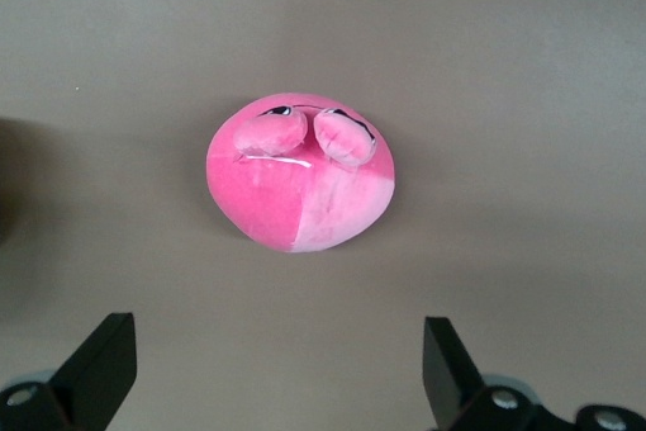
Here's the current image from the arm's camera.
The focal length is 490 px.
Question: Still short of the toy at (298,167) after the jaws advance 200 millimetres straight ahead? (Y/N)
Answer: Y

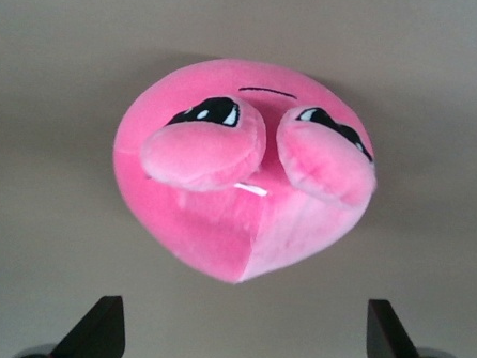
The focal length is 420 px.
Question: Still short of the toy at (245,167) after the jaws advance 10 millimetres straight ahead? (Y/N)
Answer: Y

